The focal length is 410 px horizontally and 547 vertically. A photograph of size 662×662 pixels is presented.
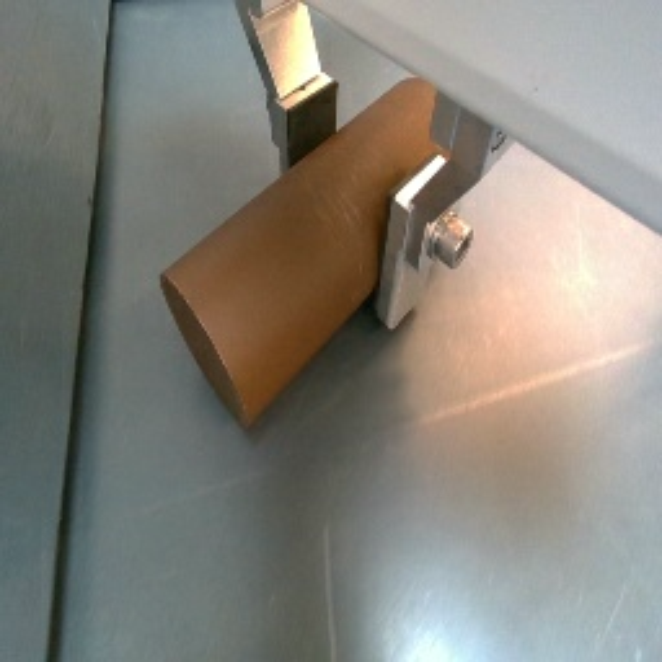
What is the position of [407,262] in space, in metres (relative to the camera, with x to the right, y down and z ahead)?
(0.026, -0.017, 0.127)

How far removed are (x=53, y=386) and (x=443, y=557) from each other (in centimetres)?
12.0

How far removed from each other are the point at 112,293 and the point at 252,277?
0.229 ft

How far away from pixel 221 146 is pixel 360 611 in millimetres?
158

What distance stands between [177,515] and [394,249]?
87 mm

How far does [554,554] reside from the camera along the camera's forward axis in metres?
0.111

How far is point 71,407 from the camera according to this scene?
12.2 centimetres

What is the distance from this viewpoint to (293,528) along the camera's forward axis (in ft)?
0.375

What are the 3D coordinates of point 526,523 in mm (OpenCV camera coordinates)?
(58, 41, 115)

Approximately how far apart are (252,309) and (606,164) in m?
0.083

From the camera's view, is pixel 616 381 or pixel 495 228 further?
pixel 495 228

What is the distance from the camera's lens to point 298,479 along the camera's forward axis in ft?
0.395

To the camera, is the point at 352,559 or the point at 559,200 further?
the point at 559,200

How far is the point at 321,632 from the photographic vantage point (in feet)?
0.338

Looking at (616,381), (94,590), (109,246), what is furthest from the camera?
(109,246)

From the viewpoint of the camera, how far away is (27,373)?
0.116m

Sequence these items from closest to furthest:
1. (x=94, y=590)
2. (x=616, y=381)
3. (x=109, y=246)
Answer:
(x=94, y=590) → (x=616, y=381) → (x=109, y=246)

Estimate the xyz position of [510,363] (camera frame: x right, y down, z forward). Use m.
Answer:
(0.064, 0.008, 0.138)

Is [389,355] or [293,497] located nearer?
[293,497]

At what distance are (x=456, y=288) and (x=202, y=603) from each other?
115 mm

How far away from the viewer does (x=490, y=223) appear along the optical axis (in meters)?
0.167

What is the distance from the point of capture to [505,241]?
0.535 ft

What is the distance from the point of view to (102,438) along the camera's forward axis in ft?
0.413
